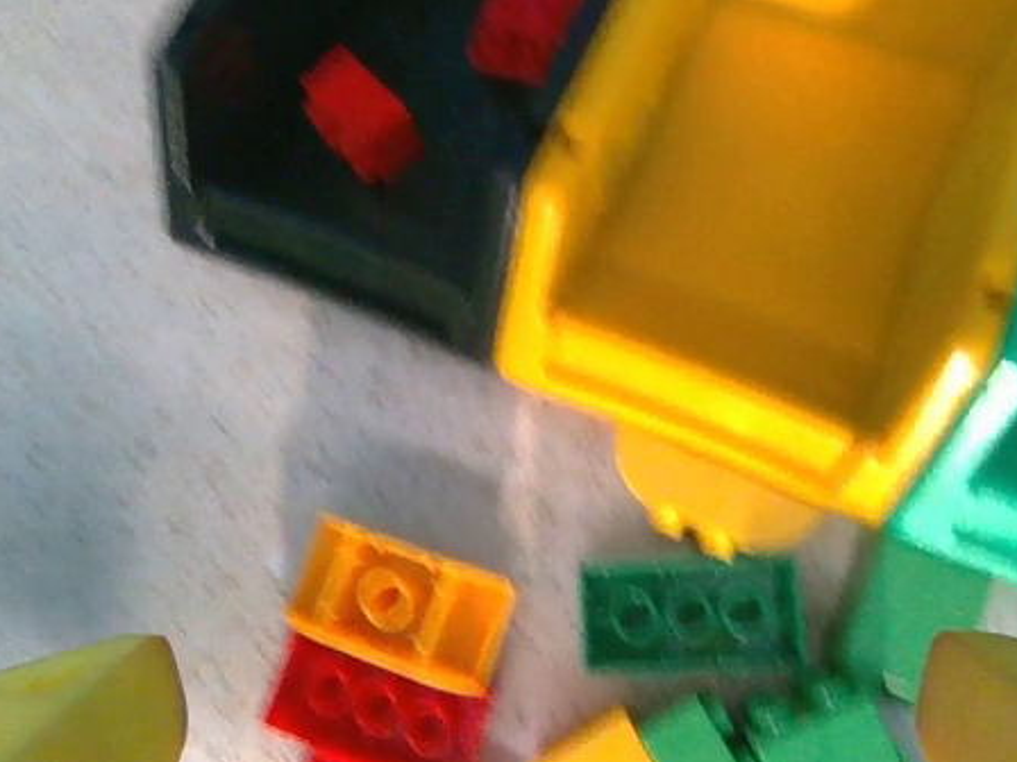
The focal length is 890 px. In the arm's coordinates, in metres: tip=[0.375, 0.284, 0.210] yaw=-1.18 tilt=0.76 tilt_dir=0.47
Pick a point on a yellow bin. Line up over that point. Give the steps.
Yellow bin: at (788, 178)
Going straight down, the gripper lands at: (593, 642)
Error right in the image ≈ 0.070 m
Error up in the image ≈ 0.153 m
Image right, in the arm's axes = (cos(yaw), sin(yaw)) = (cos(-1.18), sin(-1.18)) = (0.381, -0.925)
Image up, in the arm's axes = (-sin(yaw), cos(yaw)) = (0.925, 0.381)
Move = error right × image right + error up × image up = 0.070 × (0.381, -0.925) + 0.153 × (0.925, 0.381) = (0.168, -0.006) m
Target = tip + move = (0.375, 0.284) + (0.168, -0.006) = (0.543, 0.278) m
Distance to move = √(0.168² + (-0.006)²) = 0.168 m
Lined up before the move (within 0.02 m)? 0.168 ≥ 0.02, so no
